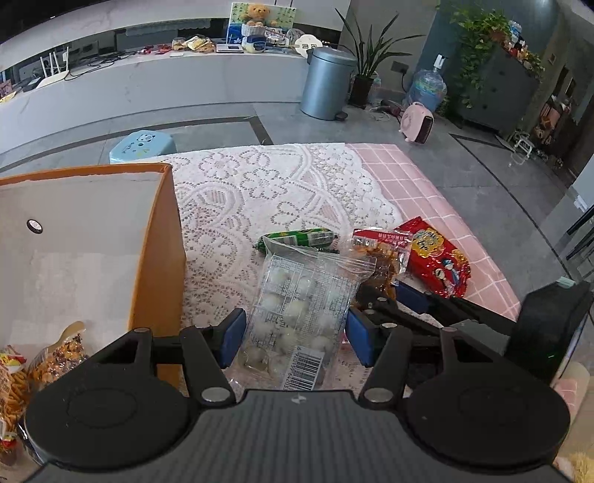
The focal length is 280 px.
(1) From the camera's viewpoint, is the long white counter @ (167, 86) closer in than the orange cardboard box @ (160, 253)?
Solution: nope
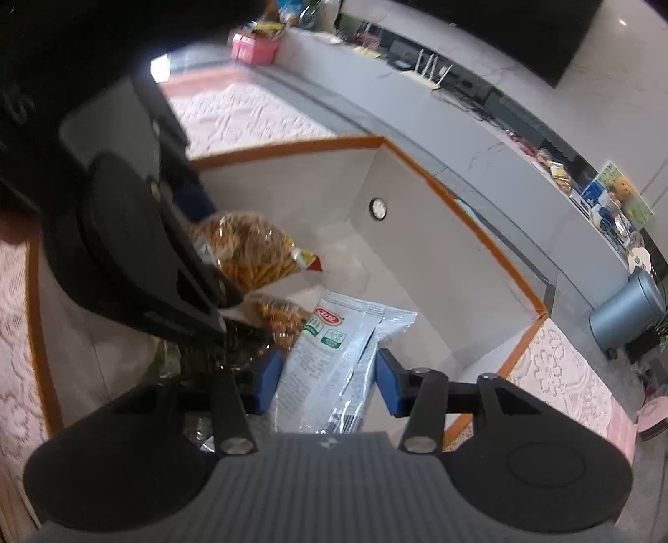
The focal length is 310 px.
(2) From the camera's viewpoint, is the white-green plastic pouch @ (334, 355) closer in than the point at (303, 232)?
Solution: yep
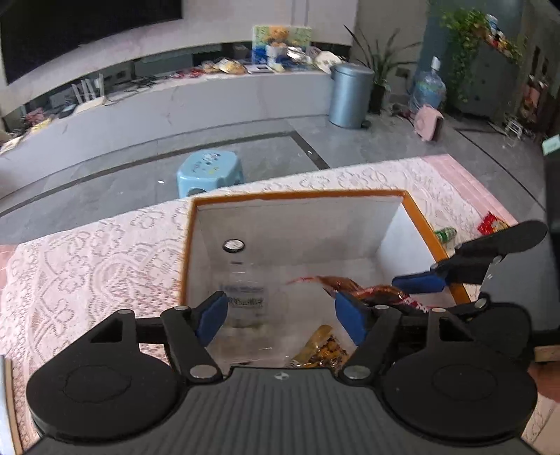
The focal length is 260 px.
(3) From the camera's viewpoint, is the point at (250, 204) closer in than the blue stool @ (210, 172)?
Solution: yep
